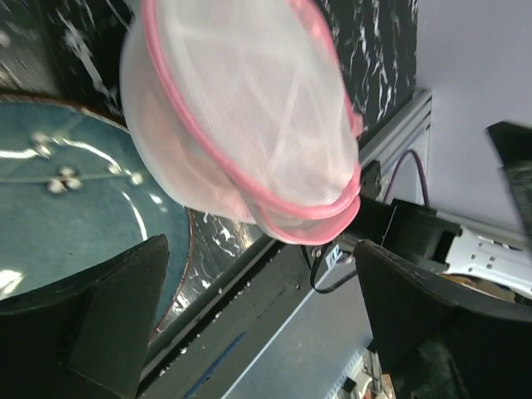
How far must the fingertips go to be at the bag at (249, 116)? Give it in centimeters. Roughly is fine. 6 centimeters.
